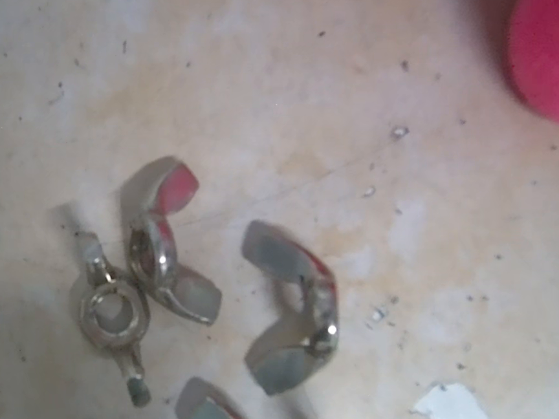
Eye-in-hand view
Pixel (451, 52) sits 12.2 centimetres from the camera.
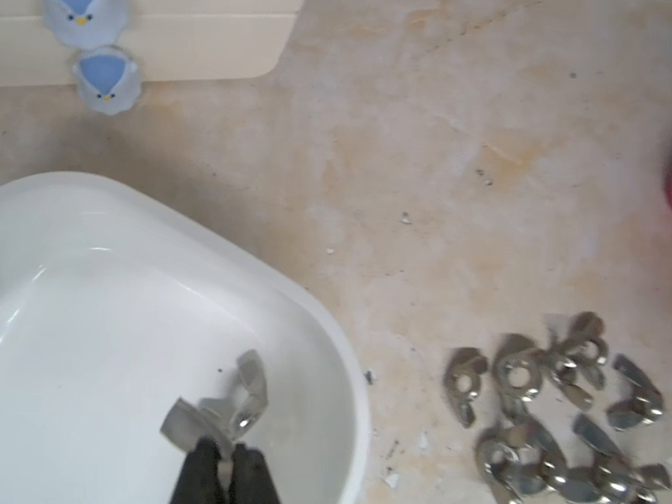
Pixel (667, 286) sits 29.8 centimetres from the camera.
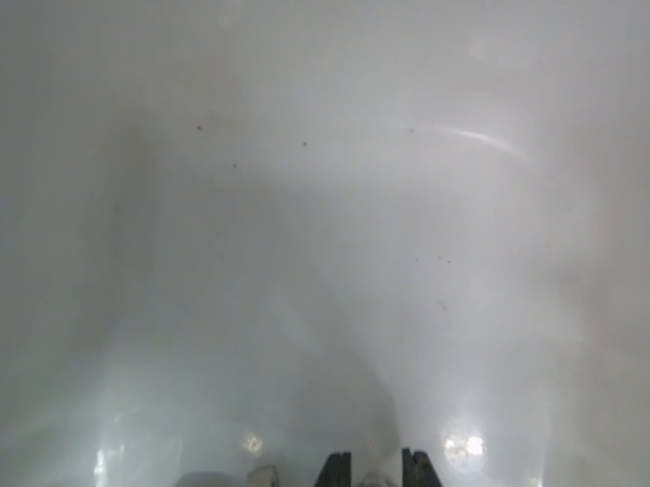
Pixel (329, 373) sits 10.4 centimetres from the camera.
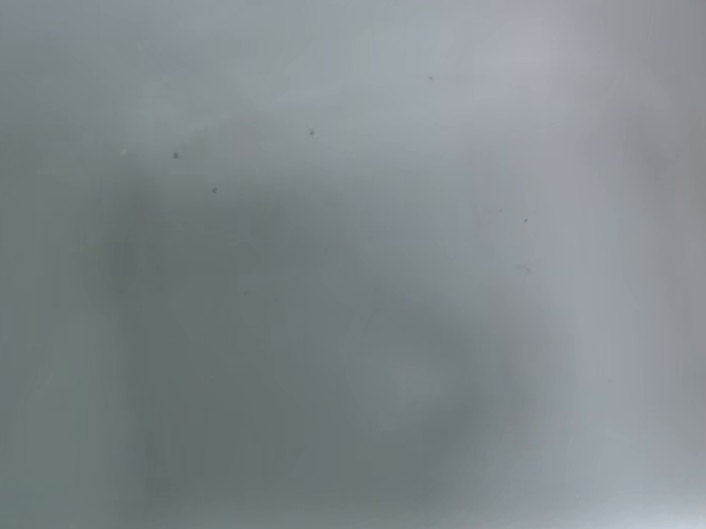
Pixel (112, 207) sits 18.4 centimetres from the camera.
